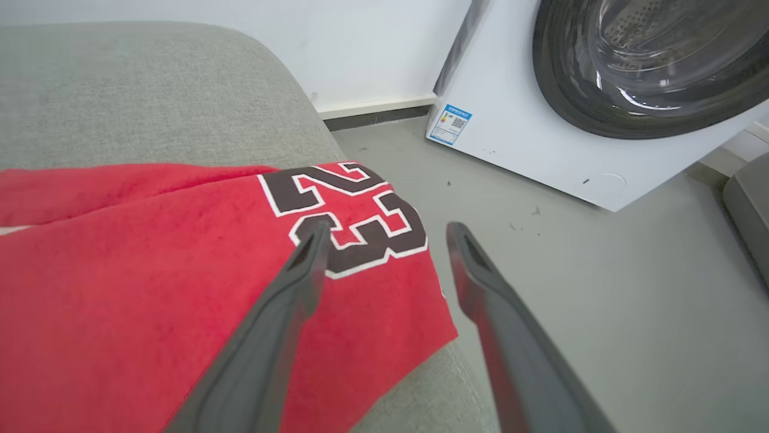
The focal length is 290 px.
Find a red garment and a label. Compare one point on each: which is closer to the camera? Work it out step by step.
Red garment: at (140, 266), depth: about 12.0 cm
Label: at (455, 118), depth: about 74.7 cm
Comparison: 12.0 < 74.7
Closer to the camera: red garment
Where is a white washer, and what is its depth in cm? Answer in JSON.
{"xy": [513, 116], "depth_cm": 71.2}
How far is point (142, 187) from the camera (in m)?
0.144
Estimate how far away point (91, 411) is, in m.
0.091
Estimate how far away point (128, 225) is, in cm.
12.8
